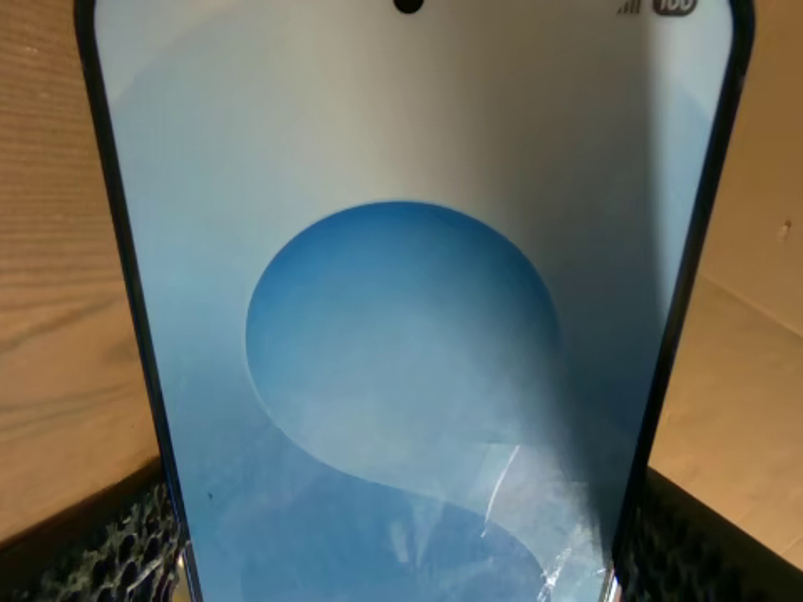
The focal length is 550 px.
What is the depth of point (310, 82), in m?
0.066
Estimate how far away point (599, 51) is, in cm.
6.3
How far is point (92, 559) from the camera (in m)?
0.068
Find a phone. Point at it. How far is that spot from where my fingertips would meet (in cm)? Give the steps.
Where the fingertips would meet: pixel (400, 494), depth: about 9.5 cm
Phone: pixel (410, 173), depth: about 7.0 cm
Forward = object depth - fingertip depth = 7.0 - 9.5 = -2.5 cm
Right of the fingertips: about 0.2 cm
Down from the fingertips: about -5.0 cm
Distance = sqrt(forward^2 + right^2 + down^2) = sqrt((-2.5)^2 + 0.2^2 + (-5.0)^2) = 5.6 cm
